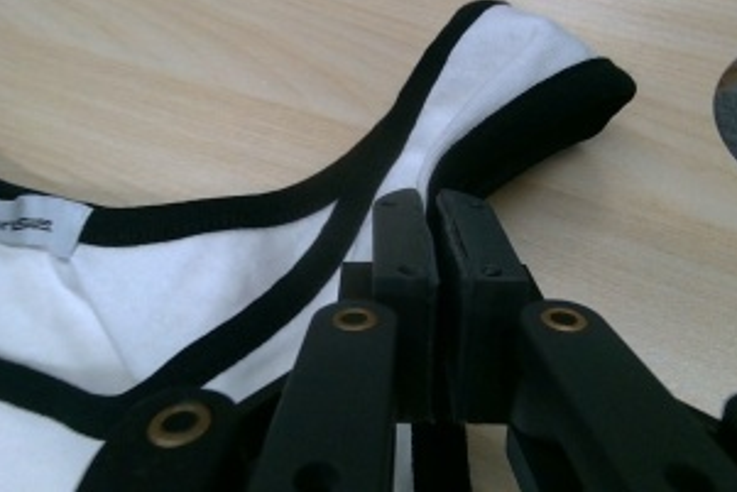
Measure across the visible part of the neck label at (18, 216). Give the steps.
True size ≈ 1.5 cm
Endpoints: (9, 243), (27, 192)
Size in pixels = sqrt((27 - 9)^2 + (243 - 192)^2) = 54 px
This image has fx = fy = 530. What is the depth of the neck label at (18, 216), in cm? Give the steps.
Distance from the camera = focal length * true size / size in pixels = 530 * 1.5 / 54 = 14.7 cm
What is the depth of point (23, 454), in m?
0.125
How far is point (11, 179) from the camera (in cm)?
16.0
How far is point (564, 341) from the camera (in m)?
0.066
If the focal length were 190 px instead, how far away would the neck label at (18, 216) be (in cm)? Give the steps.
Distance from the camera = focal length * true size / size in pixels = 190 * 1.5 / 54 = 5.3 cm
